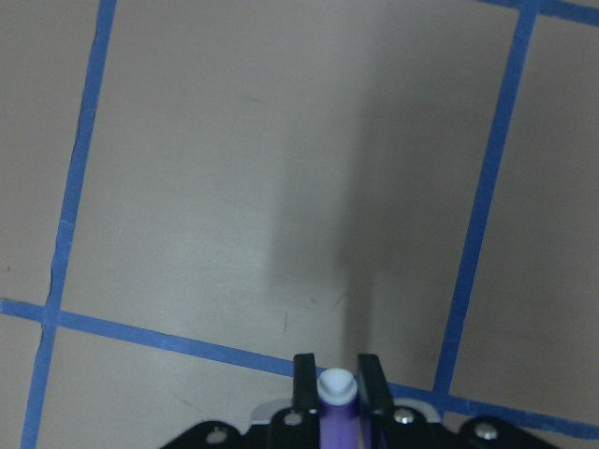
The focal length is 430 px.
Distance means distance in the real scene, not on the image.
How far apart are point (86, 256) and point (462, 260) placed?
22.7 centimetres

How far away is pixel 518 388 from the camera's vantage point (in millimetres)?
261

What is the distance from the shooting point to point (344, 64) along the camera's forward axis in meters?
0.255

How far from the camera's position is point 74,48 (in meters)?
0.258

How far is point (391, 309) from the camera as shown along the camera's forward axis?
26.1 cm

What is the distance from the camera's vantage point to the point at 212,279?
10.38 inches

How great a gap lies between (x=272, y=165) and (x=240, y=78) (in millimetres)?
55

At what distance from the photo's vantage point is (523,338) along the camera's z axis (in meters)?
0.260

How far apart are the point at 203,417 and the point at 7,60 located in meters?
0.248

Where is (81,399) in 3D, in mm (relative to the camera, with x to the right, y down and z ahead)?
(-137, 108, 270)

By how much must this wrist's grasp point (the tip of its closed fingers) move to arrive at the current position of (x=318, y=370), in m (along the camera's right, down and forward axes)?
(-0.002, 0.029, 0.101)

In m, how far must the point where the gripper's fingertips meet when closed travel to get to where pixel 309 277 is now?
0.105

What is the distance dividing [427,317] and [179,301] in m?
0.150

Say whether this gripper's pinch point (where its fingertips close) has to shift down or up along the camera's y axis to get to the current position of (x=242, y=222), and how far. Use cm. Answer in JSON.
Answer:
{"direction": "up", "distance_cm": 6.0}

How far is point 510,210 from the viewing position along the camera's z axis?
25.6 centimetres

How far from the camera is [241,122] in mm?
258

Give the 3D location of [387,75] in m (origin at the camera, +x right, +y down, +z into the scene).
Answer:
(0.050, -0.089, 0.254)

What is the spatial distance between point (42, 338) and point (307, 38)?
0.799 feet

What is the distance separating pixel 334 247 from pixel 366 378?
0.129m

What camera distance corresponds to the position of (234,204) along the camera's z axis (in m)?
0.261

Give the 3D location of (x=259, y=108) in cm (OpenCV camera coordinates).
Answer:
(-2.5, -7.0, 25.7)

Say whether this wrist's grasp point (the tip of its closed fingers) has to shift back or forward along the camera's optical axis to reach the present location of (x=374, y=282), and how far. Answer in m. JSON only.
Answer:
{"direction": "forward", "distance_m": 0.100}
